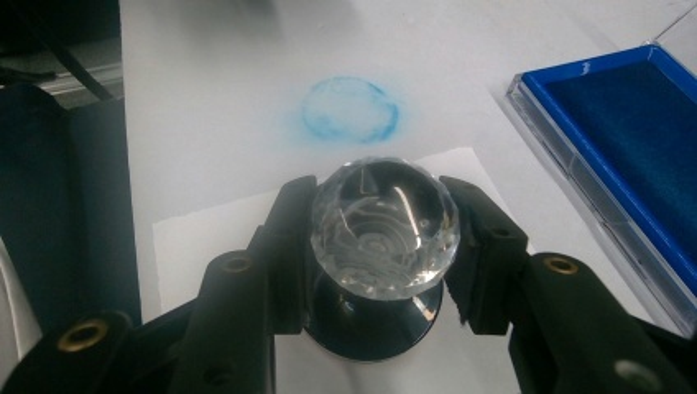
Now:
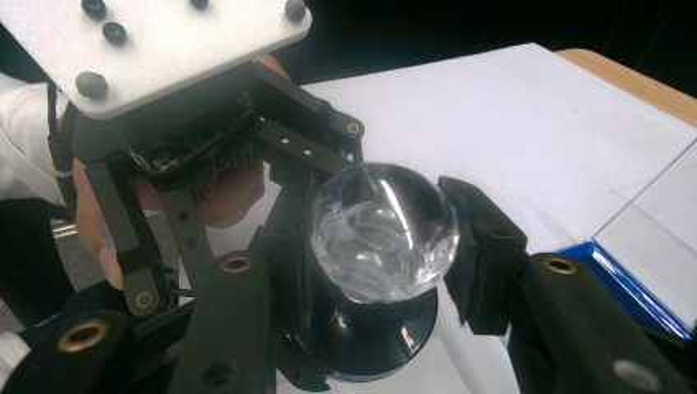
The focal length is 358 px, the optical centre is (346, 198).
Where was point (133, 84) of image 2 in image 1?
out of view
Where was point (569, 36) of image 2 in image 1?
out of view
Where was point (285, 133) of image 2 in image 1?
out of view
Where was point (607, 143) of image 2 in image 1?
out of view
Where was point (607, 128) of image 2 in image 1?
out of view
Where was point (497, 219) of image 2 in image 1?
on the gripper
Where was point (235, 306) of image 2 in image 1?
on the gripper
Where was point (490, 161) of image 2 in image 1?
out of view
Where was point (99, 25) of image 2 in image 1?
out of view
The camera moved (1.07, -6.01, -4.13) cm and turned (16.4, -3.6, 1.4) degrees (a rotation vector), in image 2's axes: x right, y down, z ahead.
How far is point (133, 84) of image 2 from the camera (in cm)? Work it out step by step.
Same point in image 1: out of view, so can't triangulate
Estimated depth ≈ 8.2 cm
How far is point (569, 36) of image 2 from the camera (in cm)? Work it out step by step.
Same point in image 1: out of view, so can't triangulate
Estimated depth ≈ 122.4 cm
